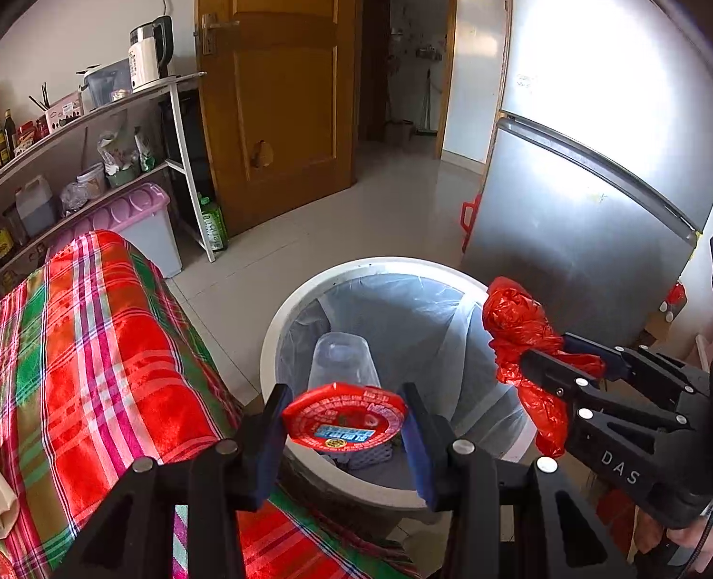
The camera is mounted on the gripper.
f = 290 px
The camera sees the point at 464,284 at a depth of 298 mm.
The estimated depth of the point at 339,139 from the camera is 1358 mm.
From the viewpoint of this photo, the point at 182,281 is 976 mm away.
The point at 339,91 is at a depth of 1181 mm.
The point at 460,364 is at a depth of 322 mm.
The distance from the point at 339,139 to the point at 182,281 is 1008 mm.
